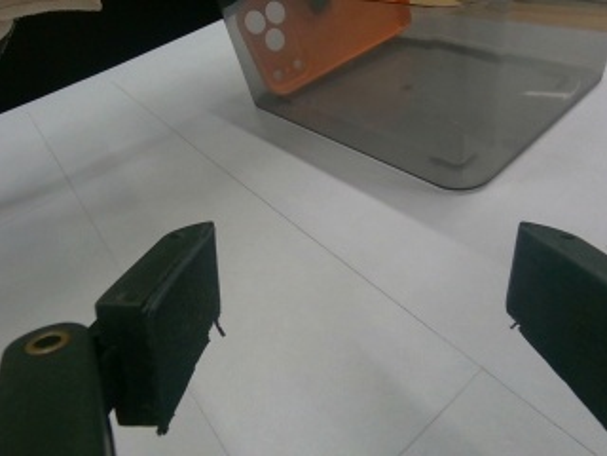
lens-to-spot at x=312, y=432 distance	15 cm.
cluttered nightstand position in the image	No cluttered nightstand in this image.
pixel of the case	x=332, y=37
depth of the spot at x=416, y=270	19 cm.
